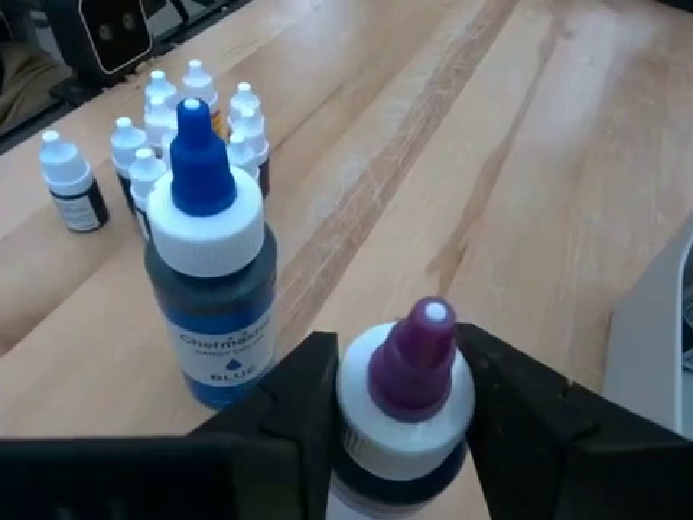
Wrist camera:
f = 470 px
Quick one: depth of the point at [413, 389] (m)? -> 0.077 metres
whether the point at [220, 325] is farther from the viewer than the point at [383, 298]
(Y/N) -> N
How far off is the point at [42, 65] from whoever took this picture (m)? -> 0.644 metres
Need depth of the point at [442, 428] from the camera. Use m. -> 0.083 metres
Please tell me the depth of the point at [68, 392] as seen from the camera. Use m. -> 0.172 metres
